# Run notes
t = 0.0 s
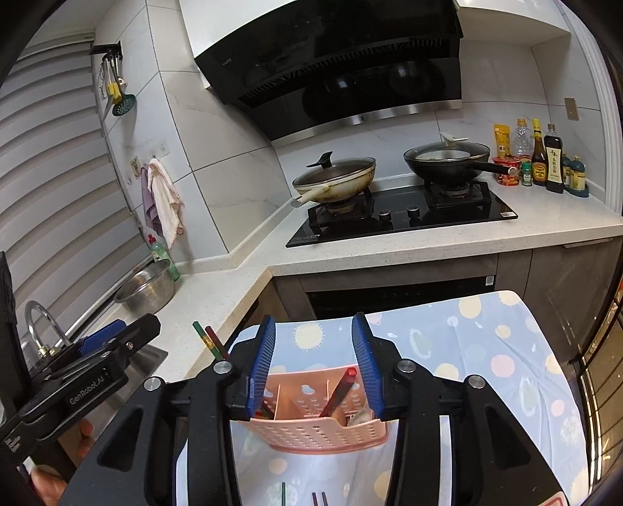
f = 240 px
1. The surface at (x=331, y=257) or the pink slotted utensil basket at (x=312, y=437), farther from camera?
the surface at (x=331, y=257)
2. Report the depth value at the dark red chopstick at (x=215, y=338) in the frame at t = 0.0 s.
27cm
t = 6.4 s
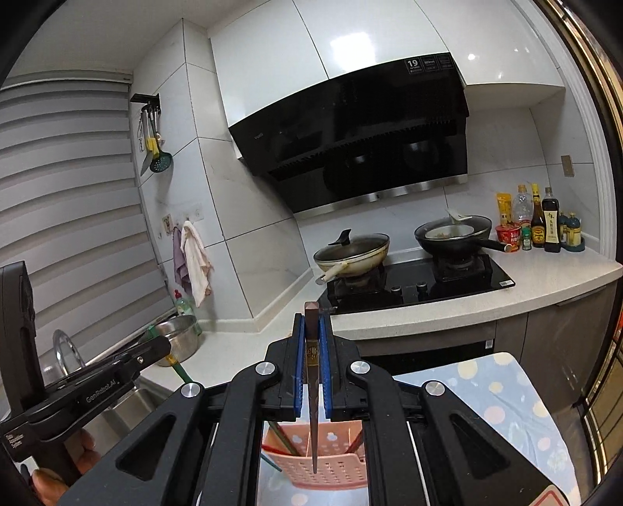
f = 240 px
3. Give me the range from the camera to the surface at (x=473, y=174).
91cm
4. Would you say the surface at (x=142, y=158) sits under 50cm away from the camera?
nope
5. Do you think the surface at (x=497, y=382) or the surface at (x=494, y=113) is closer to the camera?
the surface at (x=497, y=382)
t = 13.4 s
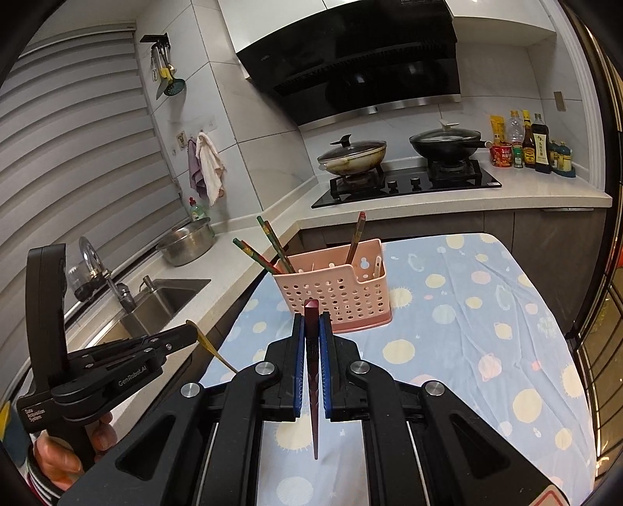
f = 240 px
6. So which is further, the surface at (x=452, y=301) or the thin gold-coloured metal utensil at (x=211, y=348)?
the surface at (x=452, y=301)
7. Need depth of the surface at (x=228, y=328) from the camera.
60cm
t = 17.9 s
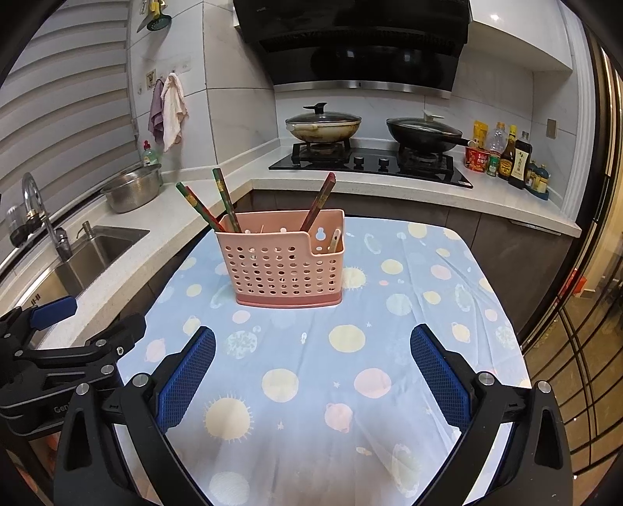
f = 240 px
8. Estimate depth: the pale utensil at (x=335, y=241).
38cm
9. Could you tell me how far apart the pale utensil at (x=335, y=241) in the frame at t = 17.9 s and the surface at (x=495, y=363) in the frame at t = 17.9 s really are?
33cm
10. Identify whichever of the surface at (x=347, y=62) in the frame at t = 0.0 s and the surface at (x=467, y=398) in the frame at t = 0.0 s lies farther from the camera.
the surface at (x=347, y=62) in the frame at t = 0.0 s
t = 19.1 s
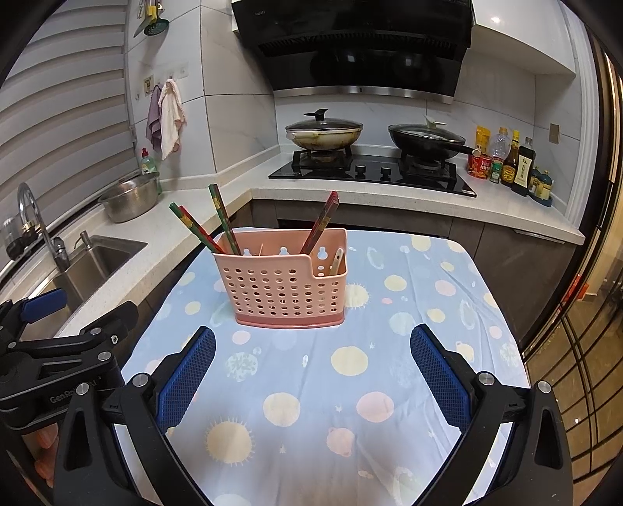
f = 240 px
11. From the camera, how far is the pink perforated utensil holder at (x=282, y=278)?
32cm
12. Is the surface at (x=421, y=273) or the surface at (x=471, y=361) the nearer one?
the surface at (x=471, y=361)
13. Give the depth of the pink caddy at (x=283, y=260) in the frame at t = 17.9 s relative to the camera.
34cm
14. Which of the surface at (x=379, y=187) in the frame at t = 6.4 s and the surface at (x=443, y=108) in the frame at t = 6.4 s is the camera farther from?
the surface at (x=379, y=187) in the frame at t = 6.4 s
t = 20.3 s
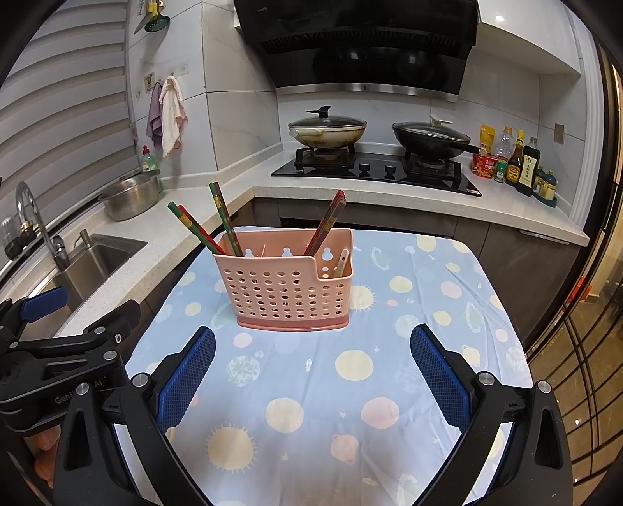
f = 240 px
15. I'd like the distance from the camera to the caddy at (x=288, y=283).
31cm
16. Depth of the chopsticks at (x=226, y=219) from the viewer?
32cm
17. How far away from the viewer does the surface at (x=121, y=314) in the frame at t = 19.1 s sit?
11cm
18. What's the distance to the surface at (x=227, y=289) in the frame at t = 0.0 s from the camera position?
69cm
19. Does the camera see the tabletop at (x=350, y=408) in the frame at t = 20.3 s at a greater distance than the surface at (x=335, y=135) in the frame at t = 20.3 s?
nope
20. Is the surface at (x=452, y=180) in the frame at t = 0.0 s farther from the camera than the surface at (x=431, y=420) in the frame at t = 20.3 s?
yep
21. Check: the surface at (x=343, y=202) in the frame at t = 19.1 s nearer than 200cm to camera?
yep
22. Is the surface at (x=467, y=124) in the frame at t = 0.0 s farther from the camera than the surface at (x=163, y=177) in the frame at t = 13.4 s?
nope
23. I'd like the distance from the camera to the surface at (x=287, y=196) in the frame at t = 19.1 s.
76cm
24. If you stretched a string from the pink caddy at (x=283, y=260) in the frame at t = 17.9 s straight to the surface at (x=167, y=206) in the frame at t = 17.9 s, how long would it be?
55cm
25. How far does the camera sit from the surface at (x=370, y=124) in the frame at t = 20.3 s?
104cm
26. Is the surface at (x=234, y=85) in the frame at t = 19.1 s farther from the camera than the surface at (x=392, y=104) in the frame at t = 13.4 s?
nope
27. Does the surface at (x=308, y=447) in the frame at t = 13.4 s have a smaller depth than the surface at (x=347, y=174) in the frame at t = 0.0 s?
yep
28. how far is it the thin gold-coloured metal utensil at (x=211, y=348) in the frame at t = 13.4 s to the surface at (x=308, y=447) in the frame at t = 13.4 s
20cm
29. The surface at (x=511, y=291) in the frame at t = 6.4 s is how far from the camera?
56cm
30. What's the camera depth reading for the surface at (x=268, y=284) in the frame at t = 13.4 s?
66cm
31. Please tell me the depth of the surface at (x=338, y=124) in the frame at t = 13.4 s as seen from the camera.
117cm
